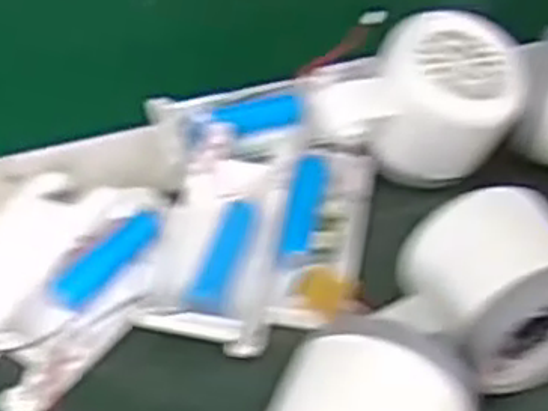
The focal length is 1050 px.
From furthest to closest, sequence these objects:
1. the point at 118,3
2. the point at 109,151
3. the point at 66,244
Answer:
the point at 118,3
the point at 109,151
the point at 66,244

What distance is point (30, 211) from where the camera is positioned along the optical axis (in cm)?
41.5

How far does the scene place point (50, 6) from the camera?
3.035 ft

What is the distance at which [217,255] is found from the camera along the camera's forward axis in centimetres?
39.8

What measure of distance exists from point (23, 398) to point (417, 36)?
0.686 feet

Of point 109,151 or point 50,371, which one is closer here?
point 50,371

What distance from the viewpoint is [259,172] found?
433 mm

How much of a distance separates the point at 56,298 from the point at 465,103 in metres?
0.178

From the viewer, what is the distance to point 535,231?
368 millimetres

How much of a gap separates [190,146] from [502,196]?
0.134 metres

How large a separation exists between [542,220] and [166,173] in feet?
0.521

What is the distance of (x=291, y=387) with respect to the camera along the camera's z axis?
335 mm

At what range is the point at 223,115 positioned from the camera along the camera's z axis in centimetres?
44.9

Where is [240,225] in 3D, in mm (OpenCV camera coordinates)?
(-13, 8, 408)

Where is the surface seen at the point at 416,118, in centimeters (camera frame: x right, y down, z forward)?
(5.8, -3.5, 42.5)

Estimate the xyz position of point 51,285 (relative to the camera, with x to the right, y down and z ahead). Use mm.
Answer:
(-83, 30, 394)

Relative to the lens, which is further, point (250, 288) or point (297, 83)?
point (297, 83)

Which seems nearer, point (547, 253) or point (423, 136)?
point (547, 253)

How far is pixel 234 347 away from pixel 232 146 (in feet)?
0.317

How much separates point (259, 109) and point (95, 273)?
10.5cm

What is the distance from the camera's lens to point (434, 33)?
0.431 metres

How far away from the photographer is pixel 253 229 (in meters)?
0.409

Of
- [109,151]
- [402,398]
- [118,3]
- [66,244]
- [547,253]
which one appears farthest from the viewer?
[118,3]
